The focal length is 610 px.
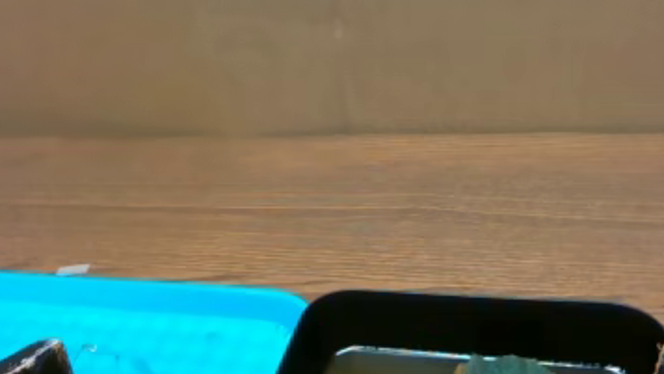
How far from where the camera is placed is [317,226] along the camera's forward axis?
494mm

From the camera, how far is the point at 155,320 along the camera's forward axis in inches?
16.22

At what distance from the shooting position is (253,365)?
36.1cm

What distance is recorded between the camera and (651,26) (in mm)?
520

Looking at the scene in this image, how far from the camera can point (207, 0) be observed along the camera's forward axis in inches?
24.38

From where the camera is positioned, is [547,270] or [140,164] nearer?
[547,270]

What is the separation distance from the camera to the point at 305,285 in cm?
42.8

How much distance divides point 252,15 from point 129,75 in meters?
0.177

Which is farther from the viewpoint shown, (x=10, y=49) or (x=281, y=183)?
(x=10, y=49)

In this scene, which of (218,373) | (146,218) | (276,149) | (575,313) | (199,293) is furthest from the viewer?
(276,149)

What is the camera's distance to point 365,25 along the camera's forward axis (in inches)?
23.21

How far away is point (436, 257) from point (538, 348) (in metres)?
0.121

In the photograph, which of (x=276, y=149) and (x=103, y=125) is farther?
(x=103, y=125)

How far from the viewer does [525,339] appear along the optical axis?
0.327 metres

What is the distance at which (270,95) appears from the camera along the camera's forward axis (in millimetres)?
659

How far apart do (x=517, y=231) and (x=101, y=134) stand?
1.744 ft

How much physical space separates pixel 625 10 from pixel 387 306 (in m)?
0.368

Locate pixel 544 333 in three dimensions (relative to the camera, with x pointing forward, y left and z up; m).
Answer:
(0.323, -0.114, -0.079)

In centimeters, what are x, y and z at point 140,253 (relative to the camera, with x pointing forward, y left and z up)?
(49.2, 15.2, -5.3)

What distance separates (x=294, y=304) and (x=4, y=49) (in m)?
0.558

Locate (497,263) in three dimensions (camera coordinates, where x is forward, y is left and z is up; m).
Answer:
(0.420, -0.116, -0.053)

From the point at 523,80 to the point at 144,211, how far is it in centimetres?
37.9

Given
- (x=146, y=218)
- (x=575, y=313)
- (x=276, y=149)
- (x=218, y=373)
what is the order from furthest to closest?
(x=276, y=149) > (x=146, y=218) > (x=218, y=373) > (x=575, y=313)
